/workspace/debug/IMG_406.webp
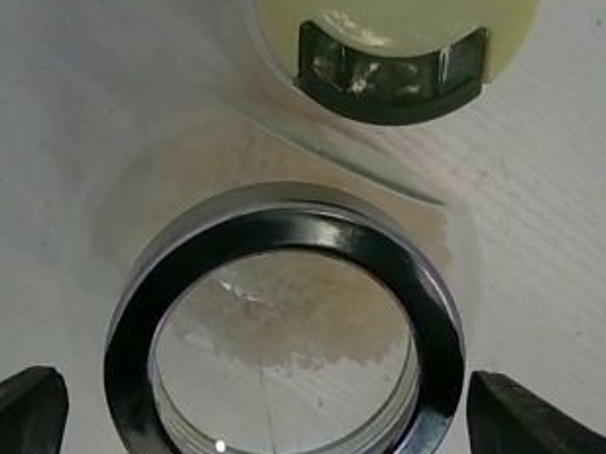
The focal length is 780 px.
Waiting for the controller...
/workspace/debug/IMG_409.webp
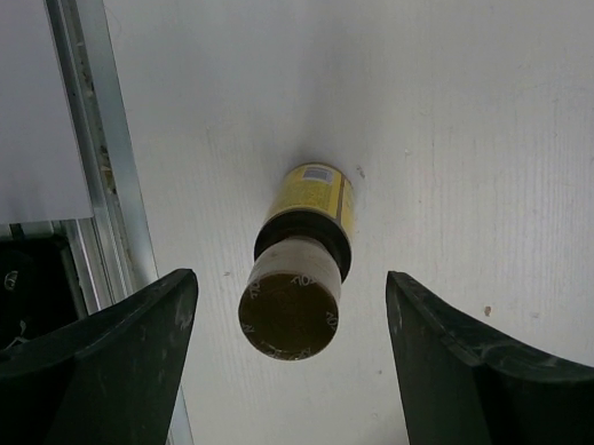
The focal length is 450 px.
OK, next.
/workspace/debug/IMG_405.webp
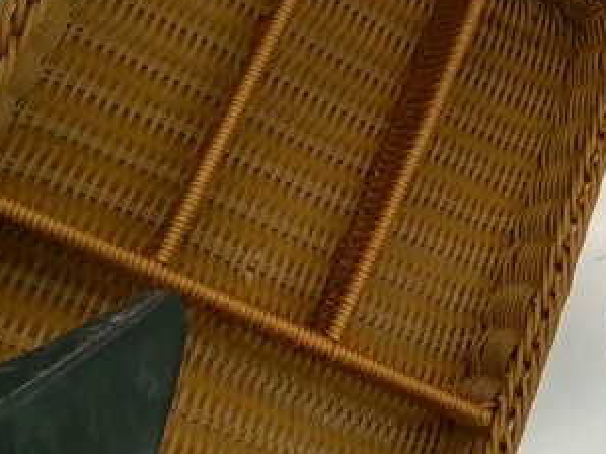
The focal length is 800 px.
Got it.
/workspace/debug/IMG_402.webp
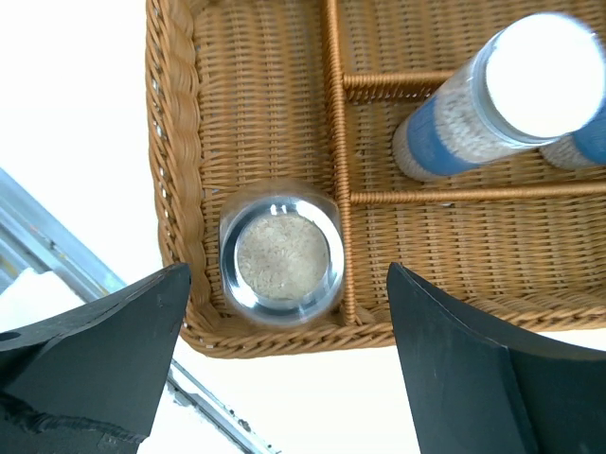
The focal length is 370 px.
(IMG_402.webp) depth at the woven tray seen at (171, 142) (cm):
26
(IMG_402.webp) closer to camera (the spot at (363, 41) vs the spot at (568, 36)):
spot at (568, 36)
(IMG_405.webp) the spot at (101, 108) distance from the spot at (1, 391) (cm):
32
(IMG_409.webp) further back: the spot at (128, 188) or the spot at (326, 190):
spot at (128, 188)
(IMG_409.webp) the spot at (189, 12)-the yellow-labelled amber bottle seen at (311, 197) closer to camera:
yellow-labelled amber bottle seen at (311, 197)
